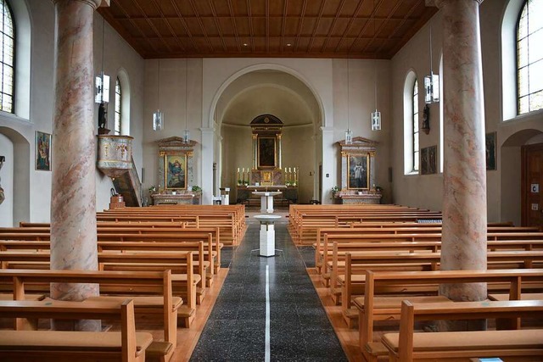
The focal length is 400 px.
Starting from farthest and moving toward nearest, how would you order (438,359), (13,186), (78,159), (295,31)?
(295,31) > (13,186) > (78,159) > (438,359)

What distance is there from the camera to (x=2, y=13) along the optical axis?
31.6 ft

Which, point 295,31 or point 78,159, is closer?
point 78,159

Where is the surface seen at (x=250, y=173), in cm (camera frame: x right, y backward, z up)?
(-121, -2347, 44)

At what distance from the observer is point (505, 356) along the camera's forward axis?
88.4 inches

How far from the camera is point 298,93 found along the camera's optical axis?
20812 millimetres

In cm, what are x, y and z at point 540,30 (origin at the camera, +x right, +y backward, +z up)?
(609, -916, 340)

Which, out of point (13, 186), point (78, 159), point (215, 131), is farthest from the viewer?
point (215, 131)

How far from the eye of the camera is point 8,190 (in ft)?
32.3

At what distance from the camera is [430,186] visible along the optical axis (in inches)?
548

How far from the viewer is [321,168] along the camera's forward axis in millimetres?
19453

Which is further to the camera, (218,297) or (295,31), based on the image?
(295,31)

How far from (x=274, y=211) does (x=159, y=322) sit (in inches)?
593

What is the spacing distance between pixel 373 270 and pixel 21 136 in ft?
29.4

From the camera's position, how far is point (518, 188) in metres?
9.80

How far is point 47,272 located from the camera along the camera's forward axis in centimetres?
320

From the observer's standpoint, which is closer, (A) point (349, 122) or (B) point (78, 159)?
(B) point (78, 159)

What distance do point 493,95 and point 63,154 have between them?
10.1m

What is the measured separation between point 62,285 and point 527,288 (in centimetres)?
471

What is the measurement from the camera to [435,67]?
13438mm

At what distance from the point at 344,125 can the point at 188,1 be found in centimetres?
858

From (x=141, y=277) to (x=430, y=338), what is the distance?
2163 millimetres

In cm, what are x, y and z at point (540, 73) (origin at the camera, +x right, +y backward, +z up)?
(609, -914, 244)
